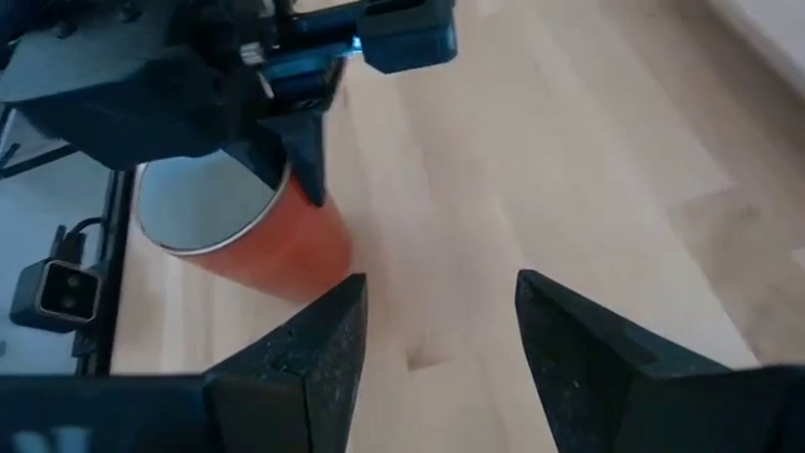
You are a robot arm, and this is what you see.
(1) The orange-red mug: nearer than 0.3 m to the end effector's fingertips?
[A] No
[B] Yes
Solution: [B] Yes
